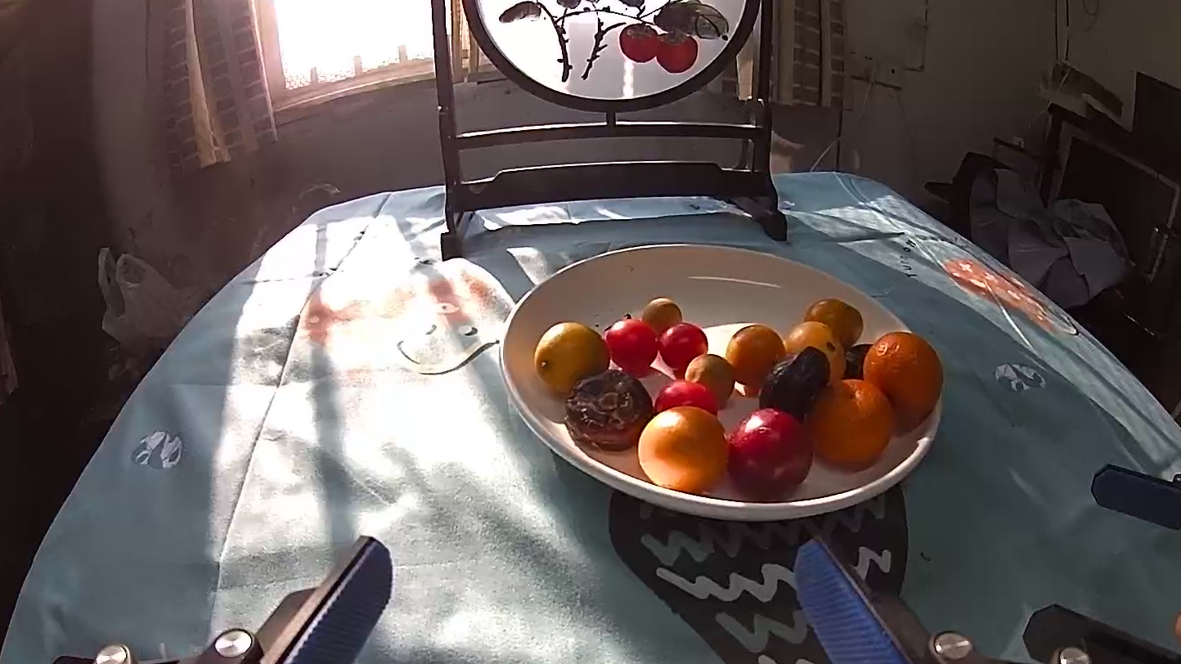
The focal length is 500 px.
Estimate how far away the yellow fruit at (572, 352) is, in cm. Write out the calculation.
Physical size ≈ 3.9 cm
Opposite edges: (539, 375), (599, 334)
Apparent size = sqrt((599 - 539)^2 + (375 - 334)^2) = 73 px
Distance from the camera = focal length * physical size / apparent size = 500 * 3.9 / 73 = 26.7 cm
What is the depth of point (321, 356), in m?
0.32
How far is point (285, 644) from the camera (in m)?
0.07
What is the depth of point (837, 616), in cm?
8.7
